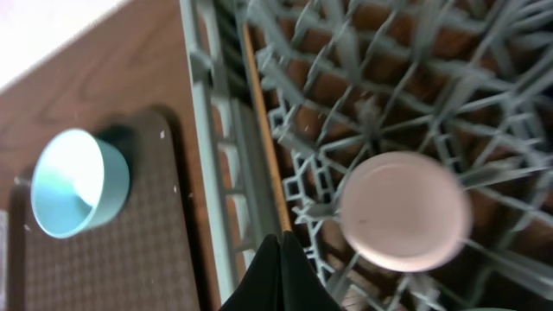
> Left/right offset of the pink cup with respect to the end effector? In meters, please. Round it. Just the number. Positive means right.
0.06
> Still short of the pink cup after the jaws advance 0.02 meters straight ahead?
Yes.
